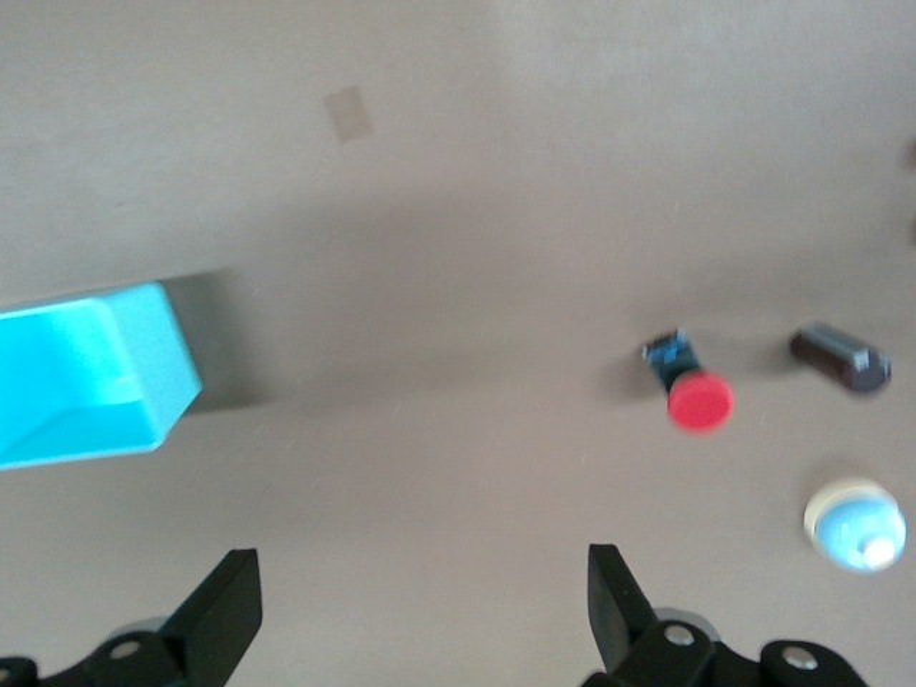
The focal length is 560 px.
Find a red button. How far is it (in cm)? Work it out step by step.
Position in the image: (702, 400)
Opposite edges: (669, 401), (732, 401)
Span in the image = 732 - 669 = 63 px
True span ~ 3.6 cm
Depth = focal length * true span / span in the image = 560 * 3.6 / 63 = 32.0 cm
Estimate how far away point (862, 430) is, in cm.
41.0
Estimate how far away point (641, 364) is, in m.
0.402
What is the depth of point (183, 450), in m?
0.460
